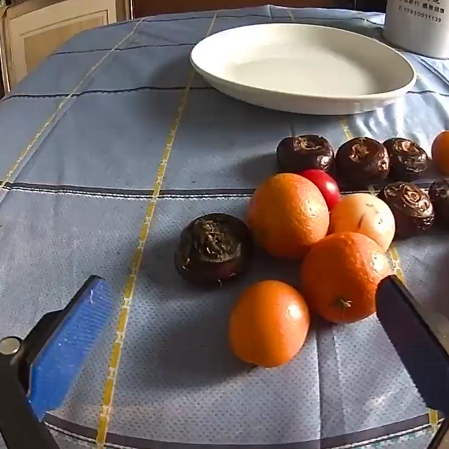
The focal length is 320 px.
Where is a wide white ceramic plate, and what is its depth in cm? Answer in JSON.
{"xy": [300, 68], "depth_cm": 37.6}
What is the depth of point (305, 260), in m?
0.151
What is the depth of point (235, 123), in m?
0.292
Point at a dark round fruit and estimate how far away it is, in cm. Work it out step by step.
Location: (213, 252)
Edge pixels: (175, 254), (252, 243)
Size in pixels = sqrt((252 - 175)**2 + (254 - 243)**2) = 78 px
Real size ~ 4.2 cm
Depth = focal length * real size / size in pixels = 320 * 4.2 / 78 = 17.2 cm
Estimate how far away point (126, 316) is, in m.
0.158
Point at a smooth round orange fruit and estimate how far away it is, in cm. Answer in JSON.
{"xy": [268, 318], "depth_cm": 12.6}
